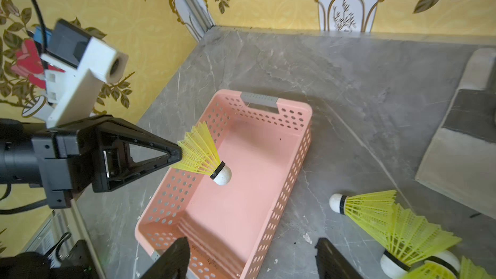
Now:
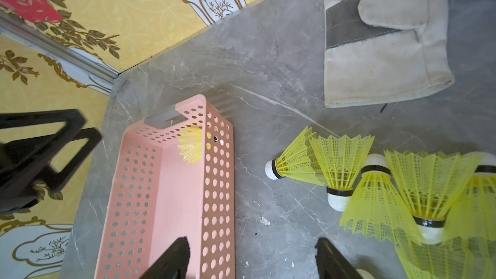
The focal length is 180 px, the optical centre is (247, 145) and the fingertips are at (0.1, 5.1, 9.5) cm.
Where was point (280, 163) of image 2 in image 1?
[350, 204]
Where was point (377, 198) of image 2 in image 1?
out of view
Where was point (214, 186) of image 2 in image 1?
[286, 190]
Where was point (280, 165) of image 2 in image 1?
[349, 205]
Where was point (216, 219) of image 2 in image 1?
[275, 216]
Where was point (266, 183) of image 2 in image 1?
[323, 208]
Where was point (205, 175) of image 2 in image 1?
[286, 180]
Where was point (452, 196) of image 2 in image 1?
out of view
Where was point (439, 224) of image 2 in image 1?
out of view
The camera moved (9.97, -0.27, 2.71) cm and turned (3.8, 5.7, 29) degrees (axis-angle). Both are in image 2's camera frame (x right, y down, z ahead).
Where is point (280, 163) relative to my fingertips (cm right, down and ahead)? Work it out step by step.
Match in image 1: (350, 204)
Lens distortion: small
Without the rotation = (350, 204) rotated by (-3.8, -5.7, -29) degrees = (347, 162)
Shift in x = 347 - 280 = 67 px
Pixels from centre = 347 - 247 = 100 px
Depth = (focal length * move right - pixels from centre * move ahead) / shift = (180 * 9.97 - 100 * 2.71) / 67 = (1794.6 - 271) / 67 = 1523.6 / 67 = 22.7 cm
Right of the camera = (x - centre x) * depth / focal length = (280 - 247) * 22.7 / 180 = 4.2 cm
Down from the camera = (y - centre y) * depth / focal length = (163 - 145) * 22.7 / 180 = 2.3 cm
From the fingertips = (right, down, depth) - fingertips = (4.2, 2.3, 22.7) - (0.1, 5.1, 9.5) = (4.1, -2.8, 13.2) cm
If I closed now, would that point be between the fingertips? no
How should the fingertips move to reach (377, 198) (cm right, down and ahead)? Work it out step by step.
Match in image 1: out of view, so can't triangulate
Estimated depth ≈ 16.8 cm
Right of the camera ≈ 12.1 cm
Down from the camera ≈ 4.6 cm
From the fingertips = (right, down, depth) - fingertips = (12.1, 4.6, 16.8) - (0.1, 5.1, 9.5) = (12.0, -0.5, 7.3) cm
If I closed now, would that point be between the fingertips? no
